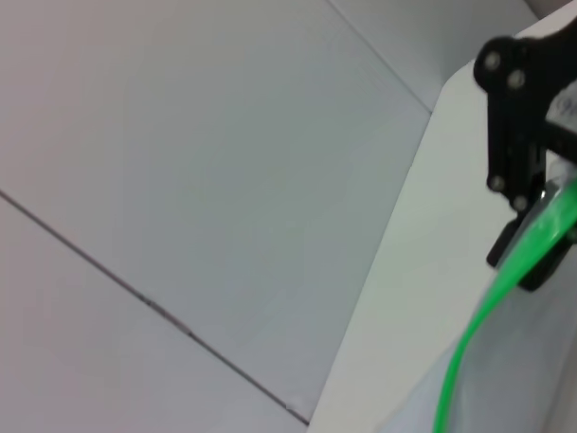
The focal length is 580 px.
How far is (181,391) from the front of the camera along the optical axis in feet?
1.373

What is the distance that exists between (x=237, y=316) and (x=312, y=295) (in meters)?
0.074

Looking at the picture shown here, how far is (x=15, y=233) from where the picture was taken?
37.8cm

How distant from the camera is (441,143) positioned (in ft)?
1.848

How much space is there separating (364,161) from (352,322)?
0.500 ft

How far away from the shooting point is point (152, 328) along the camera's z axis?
41.4 centimetres

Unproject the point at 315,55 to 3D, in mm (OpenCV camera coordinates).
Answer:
(24, -149, 533)

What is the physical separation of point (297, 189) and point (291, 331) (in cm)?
12.1

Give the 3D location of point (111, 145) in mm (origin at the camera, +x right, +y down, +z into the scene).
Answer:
(-129, -52, 420)

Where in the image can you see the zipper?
(455, 363)

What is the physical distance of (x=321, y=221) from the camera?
1.675 ft

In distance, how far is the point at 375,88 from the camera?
22.35 inches

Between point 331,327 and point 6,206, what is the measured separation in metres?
0.272

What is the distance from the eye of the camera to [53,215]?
392mm

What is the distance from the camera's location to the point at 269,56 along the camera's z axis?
50.6 centimetres

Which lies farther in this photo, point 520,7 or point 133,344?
point 520,7

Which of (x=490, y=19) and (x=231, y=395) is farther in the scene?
(x=490, y=19)

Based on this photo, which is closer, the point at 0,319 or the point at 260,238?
the point at 0,319
